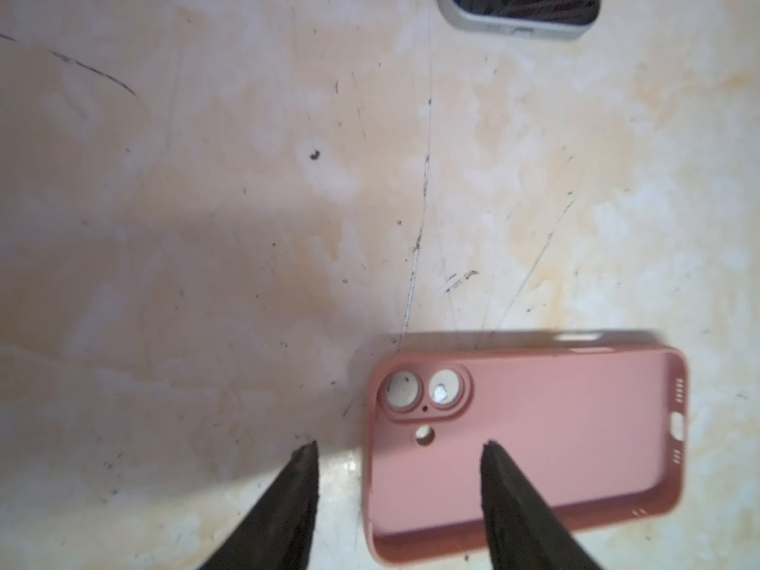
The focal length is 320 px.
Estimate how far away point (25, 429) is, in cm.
10.0
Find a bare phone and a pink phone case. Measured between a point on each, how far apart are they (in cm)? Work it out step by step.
Bare phone: pixel (537, 18), depth ≈ 12.9 cm
Pink phone case: pixel (579, 410), depth ≈ 14.6 cm
Difference across the image ≈ 15.6 cm
Depth difference = 14.6 - 12.9 = 1.7 cm
Distance = √(difference across the image² + depth difference²) = √(15.6² + 1.7²) = 15.7 cm
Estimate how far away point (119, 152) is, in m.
0.104
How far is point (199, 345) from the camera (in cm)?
11.1
